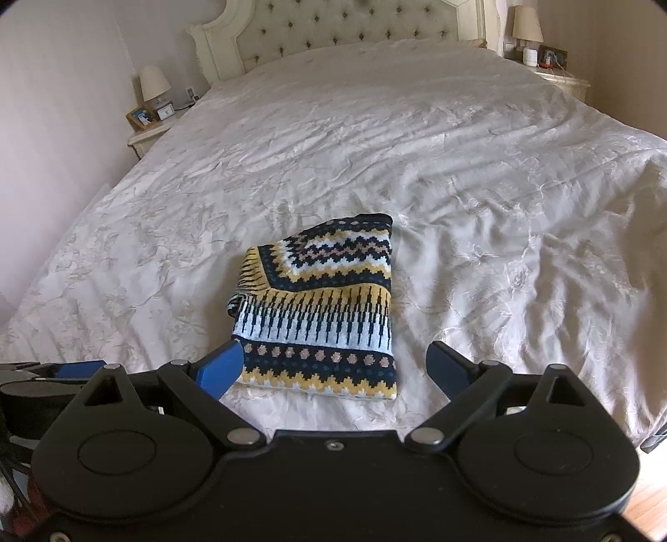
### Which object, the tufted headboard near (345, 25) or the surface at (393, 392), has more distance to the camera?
Probably the tufted headboard near (345, 25).

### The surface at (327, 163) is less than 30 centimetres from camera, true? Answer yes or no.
No

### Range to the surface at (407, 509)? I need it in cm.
I'd say 3.9 centimetres.

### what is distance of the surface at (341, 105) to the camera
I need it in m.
Roughly 0.882 metres from the viewpoint.

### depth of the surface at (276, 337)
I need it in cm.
Maybe 34.7 centimetres.

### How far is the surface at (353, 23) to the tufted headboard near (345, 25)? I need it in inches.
Best guess: 1.7 inches.

